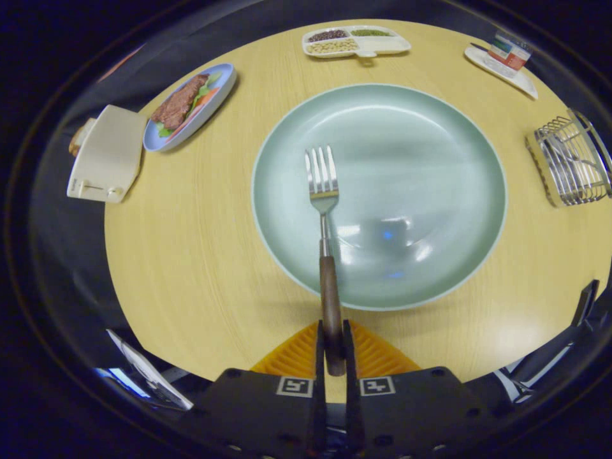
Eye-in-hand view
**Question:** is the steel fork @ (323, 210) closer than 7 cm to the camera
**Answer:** No

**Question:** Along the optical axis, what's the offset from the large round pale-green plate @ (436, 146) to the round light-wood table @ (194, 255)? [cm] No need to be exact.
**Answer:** 8 cm

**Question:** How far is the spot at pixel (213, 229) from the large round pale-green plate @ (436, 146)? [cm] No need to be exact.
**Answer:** 23 cm

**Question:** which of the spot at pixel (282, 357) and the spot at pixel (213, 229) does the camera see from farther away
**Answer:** The spot at pixel (213, 229)

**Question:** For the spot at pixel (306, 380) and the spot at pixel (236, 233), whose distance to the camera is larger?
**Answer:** The spot at pixel (236, 233)

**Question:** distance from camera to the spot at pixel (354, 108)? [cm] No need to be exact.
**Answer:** 15 cm

